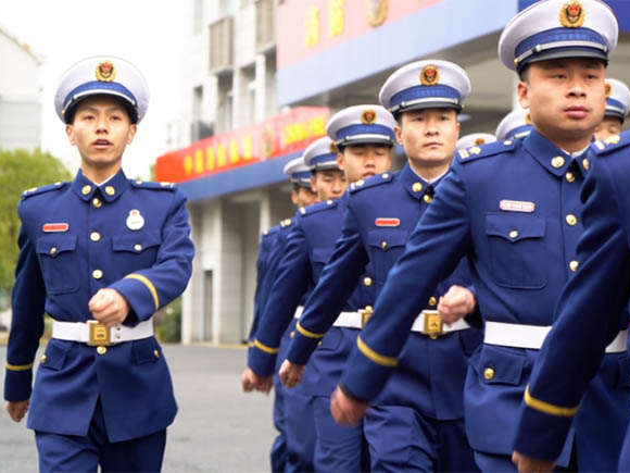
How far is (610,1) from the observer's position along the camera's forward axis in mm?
14851

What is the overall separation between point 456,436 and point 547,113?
179 cm

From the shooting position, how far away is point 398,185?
6694mm

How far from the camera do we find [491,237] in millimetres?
4924

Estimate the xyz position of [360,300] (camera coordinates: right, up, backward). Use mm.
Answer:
(250, -355, -7539)

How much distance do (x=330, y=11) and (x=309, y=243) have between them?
13.9m

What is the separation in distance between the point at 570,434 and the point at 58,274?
2395 millimetres

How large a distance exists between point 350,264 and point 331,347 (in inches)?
46.6

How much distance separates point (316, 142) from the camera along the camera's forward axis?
10.0 metres

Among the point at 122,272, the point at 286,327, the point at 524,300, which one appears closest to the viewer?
the point at 524,300

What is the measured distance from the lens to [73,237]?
5910 mm

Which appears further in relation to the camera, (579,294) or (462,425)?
(462,425)

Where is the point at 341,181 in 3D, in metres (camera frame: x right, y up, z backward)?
(0.19, 0.40, -9.85)

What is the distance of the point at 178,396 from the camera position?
18096 millimetres

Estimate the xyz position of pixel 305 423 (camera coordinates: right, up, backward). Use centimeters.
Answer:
(-5, -110, -801)

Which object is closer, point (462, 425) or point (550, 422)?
point (550, 422)

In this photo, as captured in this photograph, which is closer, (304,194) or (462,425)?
(462,425)

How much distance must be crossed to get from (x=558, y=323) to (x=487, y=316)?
1.40m

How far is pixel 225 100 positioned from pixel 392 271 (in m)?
35.9

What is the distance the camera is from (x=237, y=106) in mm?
38336

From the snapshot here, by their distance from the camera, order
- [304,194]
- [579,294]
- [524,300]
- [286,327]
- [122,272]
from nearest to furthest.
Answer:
[579,294]
[524,300]
[122,272]
[286,327]
[304,194]

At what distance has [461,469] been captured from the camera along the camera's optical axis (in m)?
5.92

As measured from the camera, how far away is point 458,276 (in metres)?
6.13
